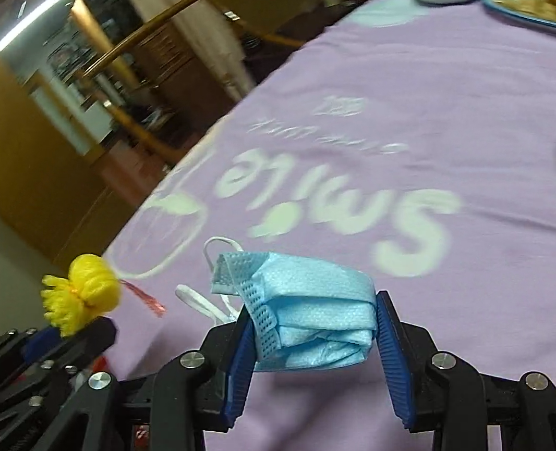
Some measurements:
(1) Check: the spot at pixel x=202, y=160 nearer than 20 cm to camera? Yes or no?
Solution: No
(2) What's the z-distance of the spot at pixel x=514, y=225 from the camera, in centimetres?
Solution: 16.0
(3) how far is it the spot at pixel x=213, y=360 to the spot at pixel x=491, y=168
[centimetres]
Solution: 21.7
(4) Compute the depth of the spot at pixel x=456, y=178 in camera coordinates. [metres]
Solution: 0.202
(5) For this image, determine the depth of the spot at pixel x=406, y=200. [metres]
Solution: 0.212
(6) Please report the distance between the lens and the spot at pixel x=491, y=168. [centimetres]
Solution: 19.1
